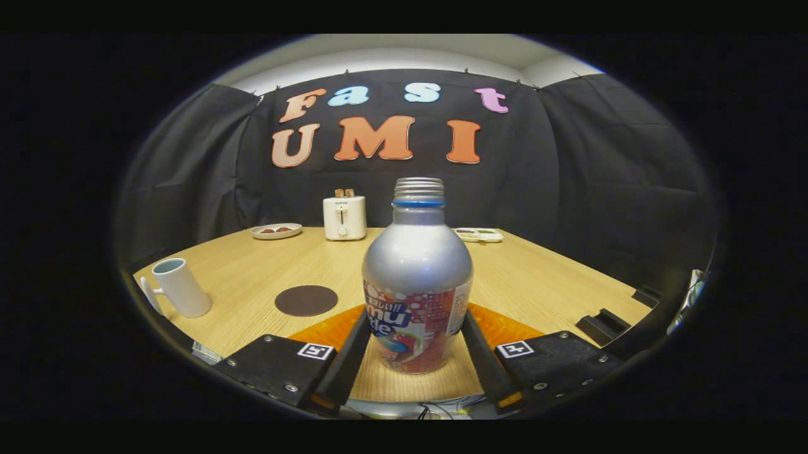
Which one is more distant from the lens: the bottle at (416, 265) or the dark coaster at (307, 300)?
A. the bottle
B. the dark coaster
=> B.
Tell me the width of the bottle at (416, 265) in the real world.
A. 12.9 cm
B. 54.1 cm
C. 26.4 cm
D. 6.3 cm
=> D.
